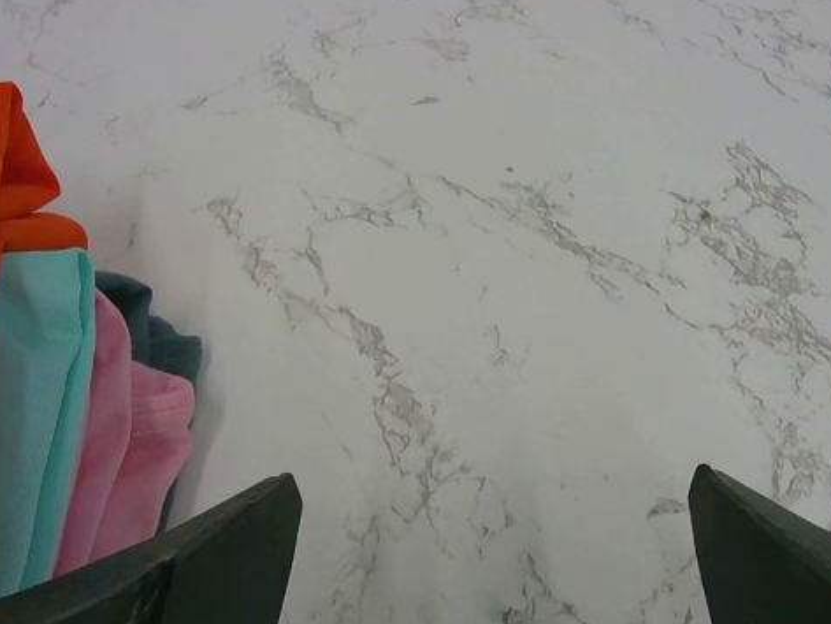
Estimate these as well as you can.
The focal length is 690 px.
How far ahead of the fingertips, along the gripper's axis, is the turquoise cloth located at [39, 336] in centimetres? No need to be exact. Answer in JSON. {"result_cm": 4}
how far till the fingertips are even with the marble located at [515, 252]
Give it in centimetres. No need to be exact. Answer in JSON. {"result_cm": 15}
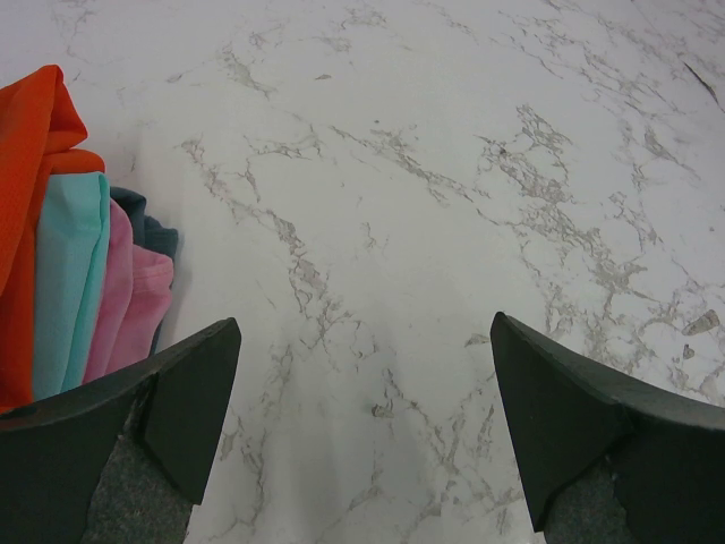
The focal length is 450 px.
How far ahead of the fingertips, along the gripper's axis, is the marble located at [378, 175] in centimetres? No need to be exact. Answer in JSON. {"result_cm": 15}
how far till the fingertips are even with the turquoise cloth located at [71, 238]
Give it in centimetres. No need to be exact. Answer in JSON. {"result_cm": 4}
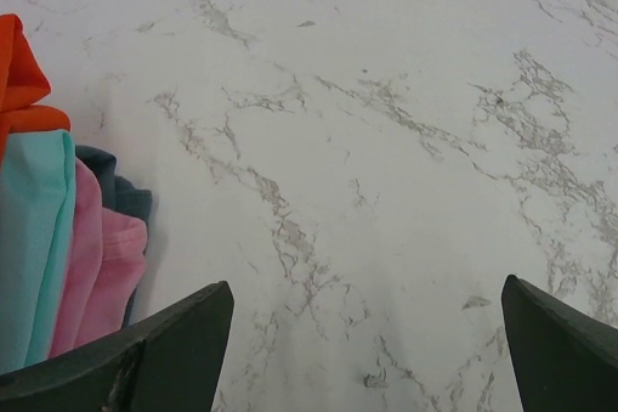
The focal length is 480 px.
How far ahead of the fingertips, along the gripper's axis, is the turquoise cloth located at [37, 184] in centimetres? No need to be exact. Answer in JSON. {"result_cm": 4}
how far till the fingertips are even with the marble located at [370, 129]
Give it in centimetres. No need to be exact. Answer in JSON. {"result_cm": 15}
